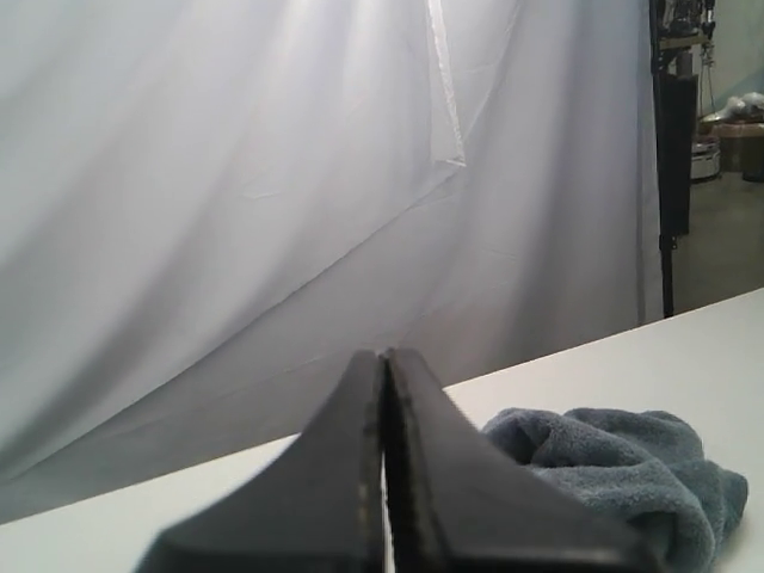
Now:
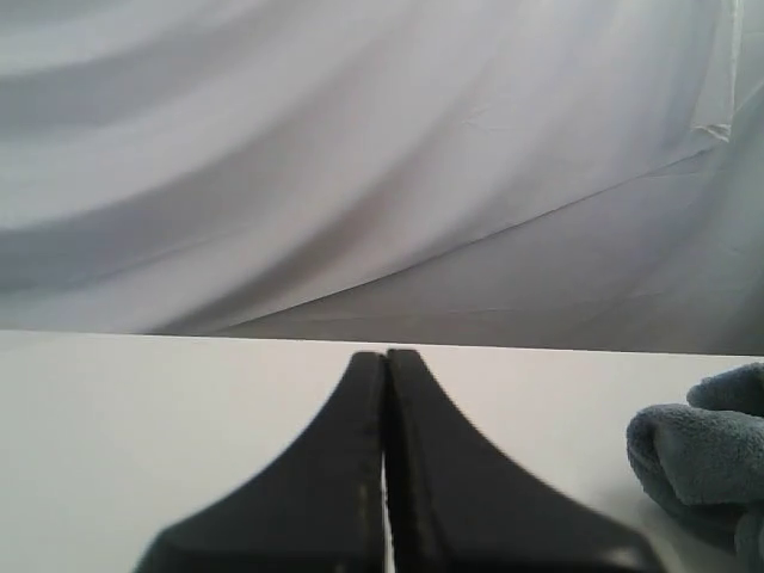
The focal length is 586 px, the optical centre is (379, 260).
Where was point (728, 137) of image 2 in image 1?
[464, 162]
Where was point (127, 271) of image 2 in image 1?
out of view
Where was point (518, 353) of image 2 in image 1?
hidden
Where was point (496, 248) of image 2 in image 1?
[296, 306]
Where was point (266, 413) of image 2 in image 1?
out of view
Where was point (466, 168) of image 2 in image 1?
[246, 240]
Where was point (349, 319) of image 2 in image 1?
[165, 418]
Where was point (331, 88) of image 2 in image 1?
[77, 194]
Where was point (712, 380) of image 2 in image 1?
[490, 438]
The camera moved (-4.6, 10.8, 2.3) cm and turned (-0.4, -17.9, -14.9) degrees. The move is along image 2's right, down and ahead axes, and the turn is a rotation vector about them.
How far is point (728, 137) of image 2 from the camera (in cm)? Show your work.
Same point in image 1: (464, 162)
Lens distortion: small
Without the rotation = (464, 162) rotated by (0.4, 17.9, 14.9) degrees = (692, 200)
Shift in y = 200 - 137 = 63 px
Pixels from centre = 200 - 260 = -60 px
Depth = (focal length · move down - pixels from centre · move ahead) / shift = (586 · 10.8 - (-60) · 2.3) / 63 = (6328.8 - (-138)) / 63 = 6466.8 / 63 = 102.6 cm
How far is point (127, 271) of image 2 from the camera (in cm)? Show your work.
Same point in image 1: out of view, so can't triangulate
Estimated depth ≈ 121.5 cm
